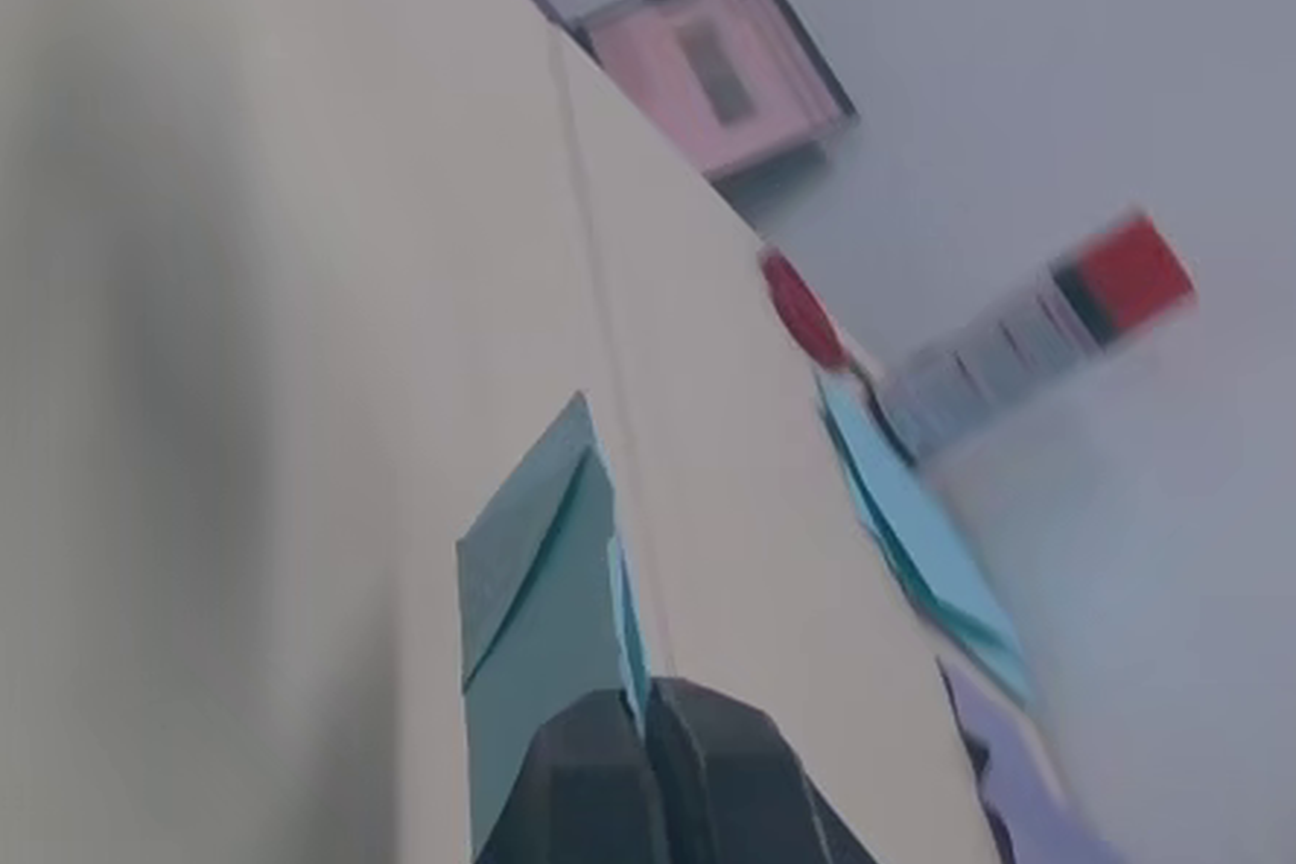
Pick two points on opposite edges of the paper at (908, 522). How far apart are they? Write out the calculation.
True span ≈ 21.9 cm
Edge pixels: (820, 379), (1012, 692)
Span in the image = √((1012 − 820)² + (692 − 379)²) = 367 px
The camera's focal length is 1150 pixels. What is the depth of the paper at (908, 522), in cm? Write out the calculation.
Distance = focal length × true span ÷ span in the image = 1150 × 21.9 ÷ 367 = 68.6 cm
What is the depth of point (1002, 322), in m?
0.71
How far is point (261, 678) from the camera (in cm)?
20.4
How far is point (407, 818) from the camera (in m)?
0.21
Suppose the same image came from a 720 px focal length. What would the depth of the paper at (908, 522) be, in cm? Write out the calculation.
Distance = focal length × true span ÷ span in the image = 720 × 21.9 ÷ 367 = 43.0 cm
